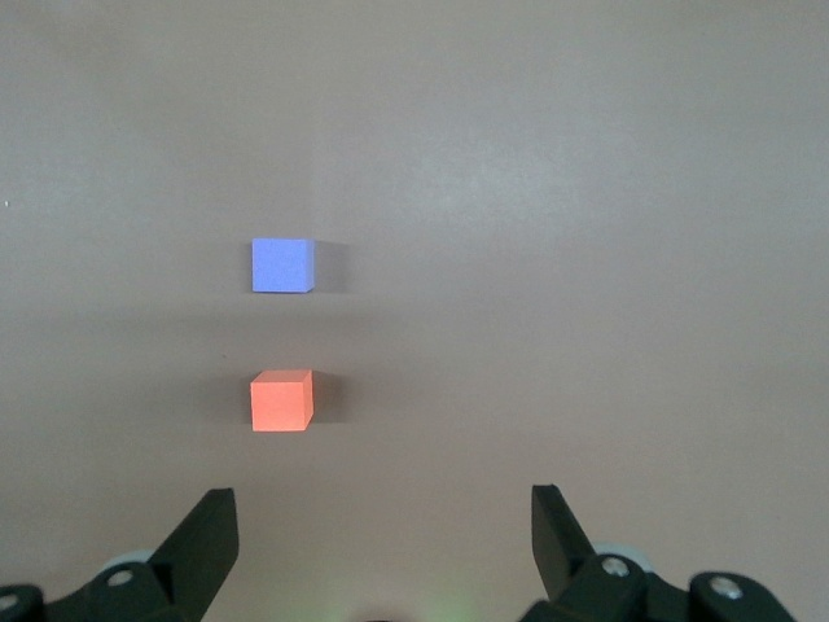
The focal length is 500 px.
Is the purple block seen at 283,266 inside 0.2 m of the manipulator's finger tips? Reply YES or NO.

NO

